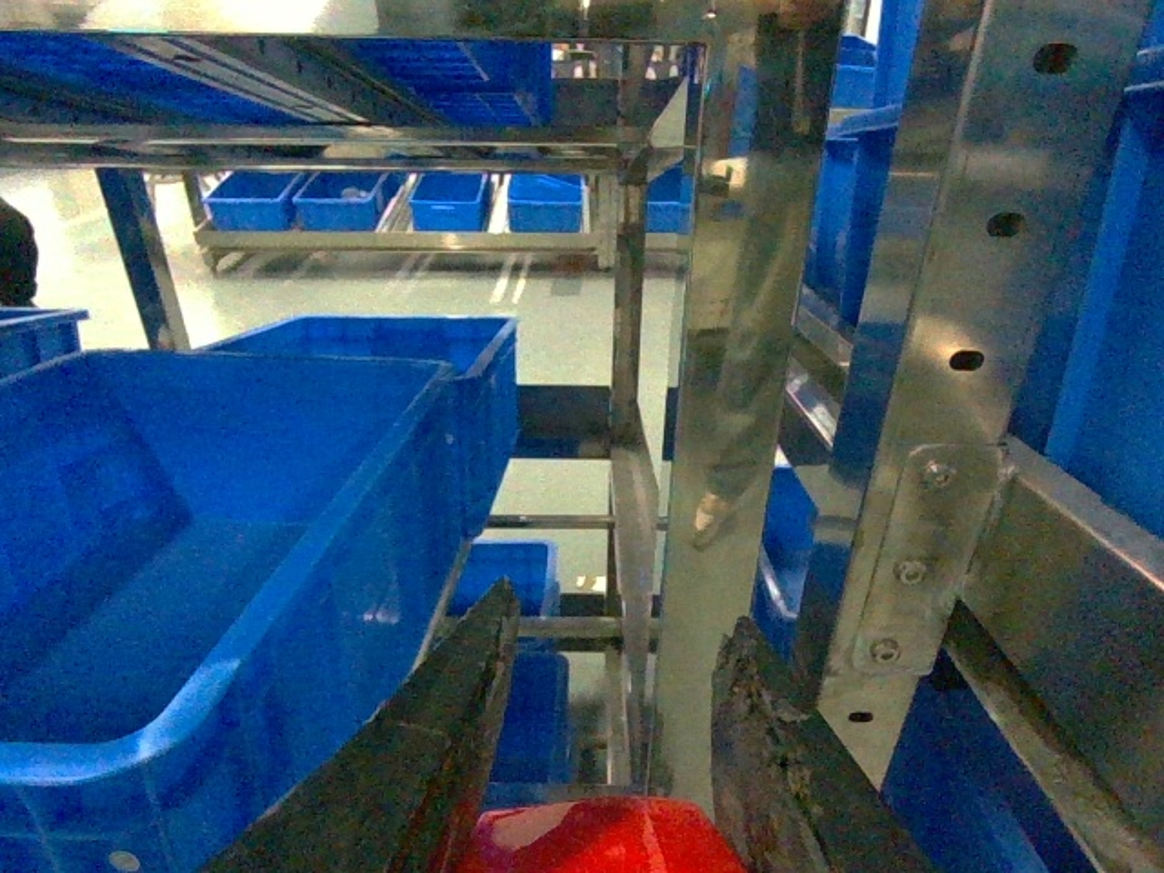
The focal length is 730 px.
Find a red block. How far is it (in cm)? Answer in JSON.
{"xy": [601, 839], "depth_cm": 7.8}
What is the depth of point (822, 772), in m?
0.071
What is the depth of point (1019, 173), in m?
0.230
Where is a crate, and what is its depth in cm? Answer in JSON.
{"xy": [184, 548], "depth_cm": 62.1}
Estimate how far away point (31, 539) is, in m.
0.550
